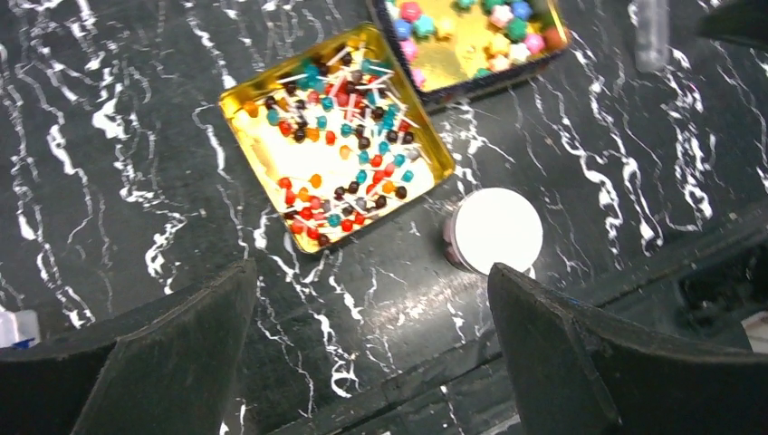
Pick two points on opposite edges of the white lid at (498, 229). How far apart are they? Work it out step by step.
Actual size ≈ 8.3 cm
Opposite edges: (455, 232), (542, 228)
Size in the image = √((542 - 455)² + (232 - 228)²) = 87 px
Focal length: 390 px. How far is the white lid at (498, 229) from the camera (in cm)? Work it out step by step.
Distance = focal length × actual size / size in the image = 390 × 8.3 / 87 = 37.2 cm
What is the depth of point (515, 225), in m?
0.36
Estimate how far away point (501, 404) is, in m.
0.42
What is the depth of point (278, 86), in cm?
39.7
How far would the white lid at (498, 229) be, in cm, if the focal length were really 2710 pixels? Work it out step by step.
Distance = focal length × actual size / size in the image = 2710 × 8.3 / 87 = 258.5 cm
